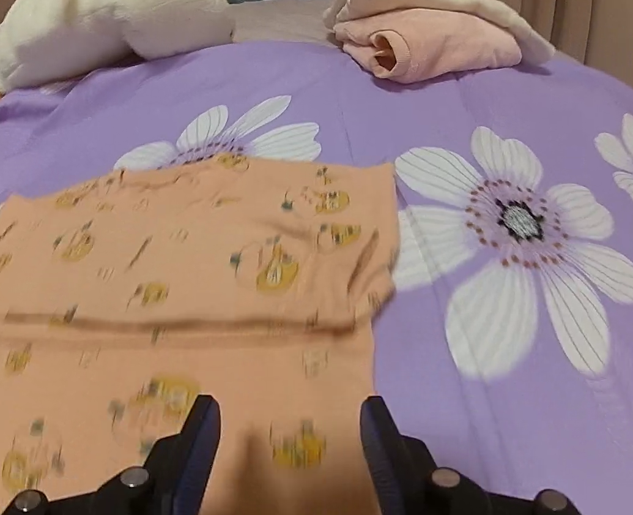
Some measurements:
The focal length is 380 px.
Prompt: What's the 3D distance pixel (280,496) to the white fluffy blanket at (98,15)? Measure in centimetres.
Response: 56.2

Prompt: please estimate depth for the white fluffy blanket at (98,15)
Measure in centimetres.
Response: 36.4

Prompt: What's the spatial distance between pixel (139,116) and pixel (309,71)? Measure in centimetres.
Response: 22.2

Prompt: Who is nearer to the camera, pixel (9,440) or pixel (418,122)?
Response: pixel (9,440)

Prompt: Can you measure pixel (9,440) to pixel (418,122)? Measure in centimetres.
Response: 41.8

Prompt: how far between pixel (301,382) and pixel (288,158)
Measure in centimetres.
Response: 22.4

